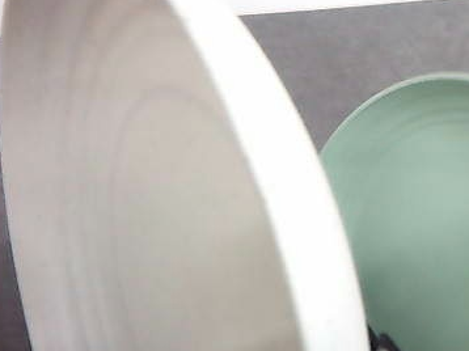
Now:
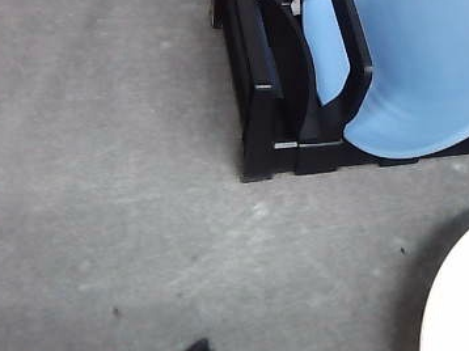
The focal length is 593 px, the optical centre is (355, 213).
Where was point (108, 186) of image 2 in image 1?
out of view
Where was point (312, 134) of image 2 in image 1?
out of view
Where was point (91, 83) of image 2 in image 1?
out of view
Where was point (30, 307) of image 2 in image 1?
out of view
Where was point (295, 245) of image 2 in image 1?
out of view
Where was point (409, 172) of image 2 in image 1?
out of view
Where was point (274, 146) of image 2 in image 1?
out of view
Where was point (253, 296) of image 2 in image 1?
out of view
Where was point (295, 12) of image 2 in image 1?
out of view
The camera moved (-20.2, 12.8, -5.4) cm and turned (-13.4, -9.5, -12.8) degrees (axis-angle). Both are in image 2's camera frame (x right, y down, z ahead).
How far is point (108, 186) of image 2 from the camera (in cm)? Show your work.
Match in image 1: out of view, so can't triangulate
Estimated depth ≈ 30.3 cm
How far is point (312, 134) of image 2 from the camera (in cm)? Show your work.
Match in image 1: out of view, so can't triangulate
Estimated depth ≈ 31.4 cm
